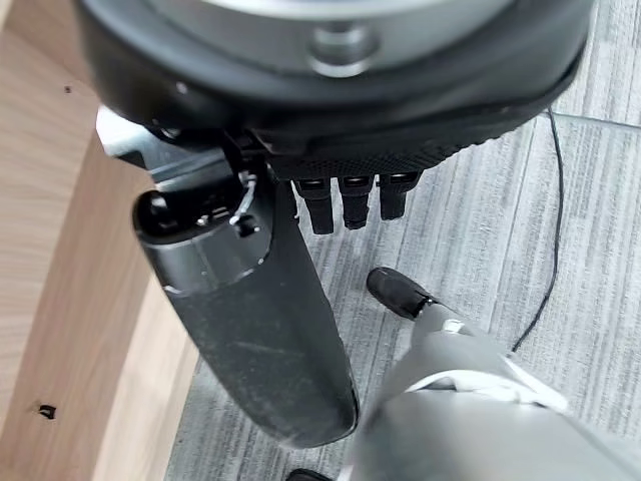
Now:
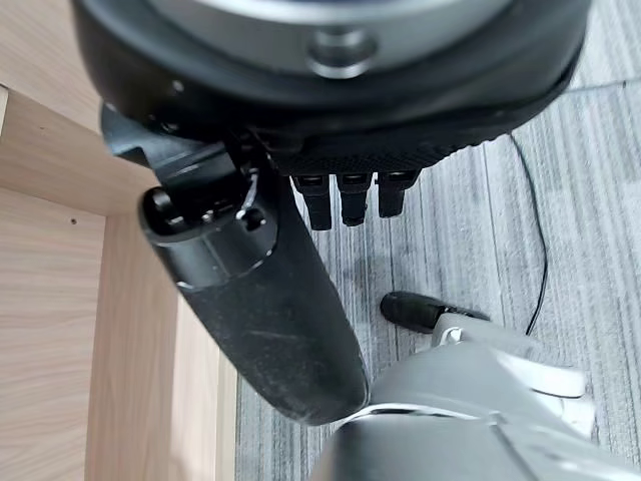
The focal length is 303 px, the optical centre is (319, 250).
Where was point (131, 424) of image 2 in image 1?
[84, 329]
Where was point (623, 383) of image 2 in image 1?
[576, 407]
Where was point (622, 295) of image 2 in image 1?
[603, 331]
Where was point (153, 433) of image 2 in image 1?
[107, 344]
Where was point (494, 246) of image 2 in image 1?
[505, 253]
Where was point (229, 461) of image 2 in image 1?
[182, 389]
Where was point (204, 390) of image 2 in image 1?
hidden
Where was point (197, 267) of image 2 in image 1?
moved
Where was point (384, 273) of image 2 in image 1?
[390, 249]
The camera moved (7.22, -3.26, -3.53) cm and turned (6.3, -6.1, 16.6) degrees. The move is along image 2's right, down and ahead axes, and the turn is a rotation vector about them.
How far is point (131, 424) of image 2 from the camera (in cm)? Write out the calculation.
Same point in image 1: (84, 329)
Lens distortion: small
Without the rotation = (84, 329) rotated by (-6.3, 6.1, -16.6) degrees = (158, 417)
Disparity in x = 158 − 131 = 27 px
Pixels from centre = 158 − 319 = -161 px
Depth = (focal length × move right − pixels from centre × move ahead) / disparity = (303 × 7.22 − (-161) × (-3.53)) / 27 = (2187.66 − 568.33) / 27 = 1619.33 / 27 = 60.0 cm
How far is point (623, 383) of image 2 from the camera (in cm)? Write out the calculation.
Same point in image 1: (576, 407)
Lens distortion: small
Without the rotation = (576, 407) rotated by (-6.3, 6.1, -16.6) degrees = (702, 371)
Disparity in x = 702 − 623 = 79 px
Pixels from centre = 702 − 319 = 383 px
Depth = (focal length × move right − pixels from centre × move ahead) / disparity = (303 × 7.22 − 383 × (-3.53)) / 79 = (2187.66 − (-1351.99)) / 79 = 3539.65 / 79 = 44.8 cm
